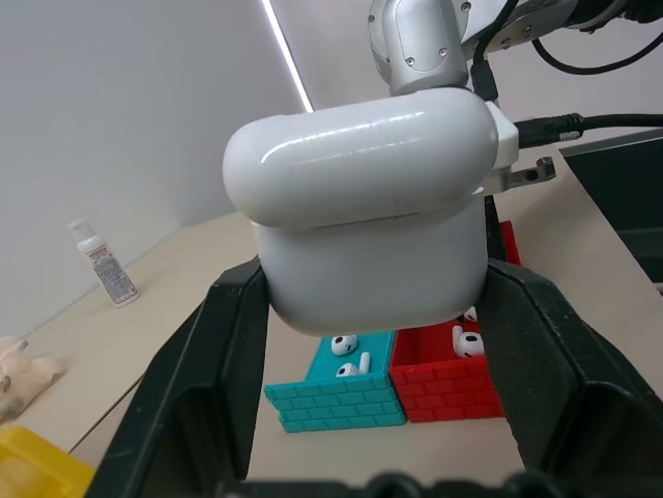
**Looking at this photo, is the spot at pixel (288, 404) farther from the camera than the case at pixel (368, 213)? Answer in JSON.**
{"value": true}

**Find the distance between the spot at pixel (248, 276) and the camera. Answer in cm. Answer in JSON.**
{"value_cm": 8.5}

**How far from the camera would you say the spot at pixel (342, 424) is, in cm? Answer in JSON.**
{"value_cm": 21.5}

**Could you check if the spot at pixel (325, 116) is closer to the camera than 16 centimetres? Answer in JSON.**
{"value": true}

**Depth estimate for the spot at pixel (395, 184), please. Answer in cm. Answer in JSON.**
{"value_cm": 7.2}

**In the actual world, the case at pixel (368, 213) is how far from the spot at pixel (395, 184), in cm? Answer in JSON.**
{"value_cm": 0.8}

